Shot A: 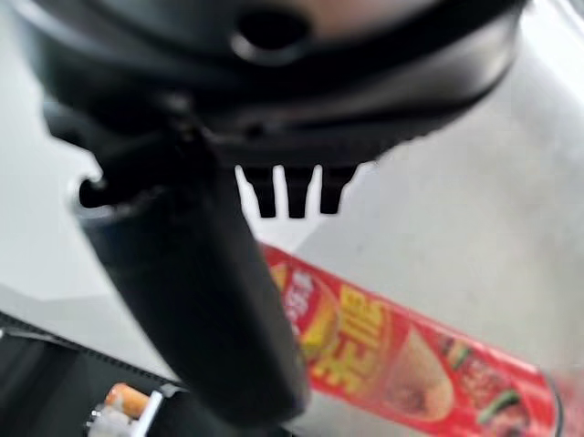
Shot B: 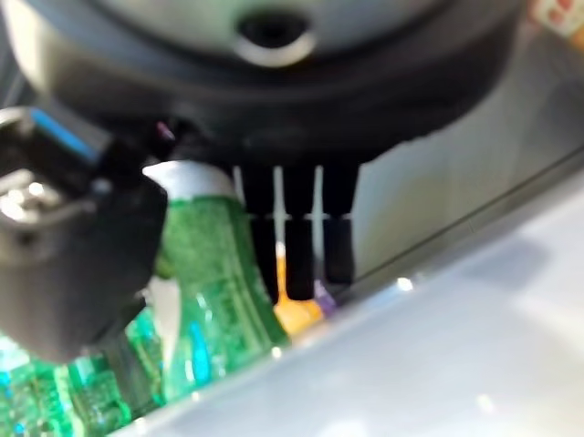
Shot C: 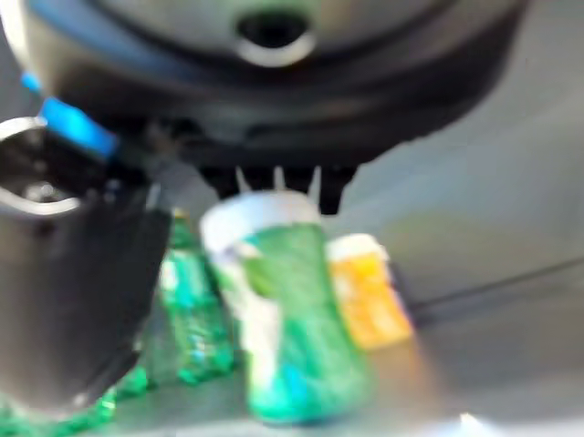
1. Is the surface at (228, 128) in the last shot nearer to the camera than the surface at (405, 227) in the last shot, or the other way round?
The surface at (228, 128) in the last shot, it seems.
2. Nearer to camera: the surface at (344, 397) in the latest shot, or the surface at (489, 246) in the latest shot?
Looks like the surface at (344, 397) in the latest shot.
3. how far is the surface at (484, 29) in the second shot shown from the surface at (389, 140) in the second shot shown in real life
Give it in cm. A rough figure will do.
Roughly 3 centimetres.
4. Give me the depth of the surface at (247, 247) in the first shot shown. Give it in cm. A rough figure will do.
It's roughly 6 centimetres from the lens.
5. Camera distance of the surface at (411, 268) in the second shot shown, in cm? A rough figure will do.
Depth: 26 centimetres.
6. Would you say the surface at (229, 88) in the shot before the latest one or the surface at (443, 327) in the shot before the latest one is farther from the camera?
The surface at (443, 327) in the shot before the latest one, I'd say.
